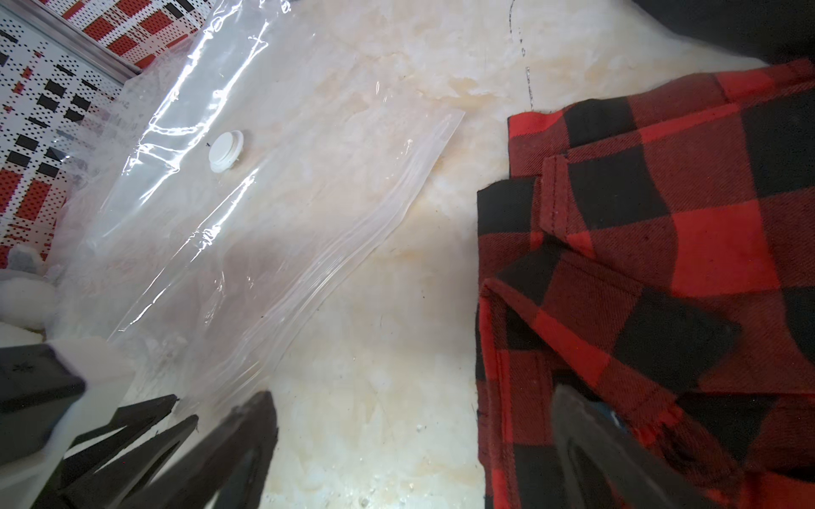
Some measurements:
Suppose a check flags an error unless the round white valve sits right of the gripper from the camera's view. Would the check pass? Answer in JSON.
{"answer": "no"}
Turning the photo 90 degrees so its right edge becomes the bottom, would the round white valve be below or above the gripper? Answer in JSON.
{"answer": "above"}
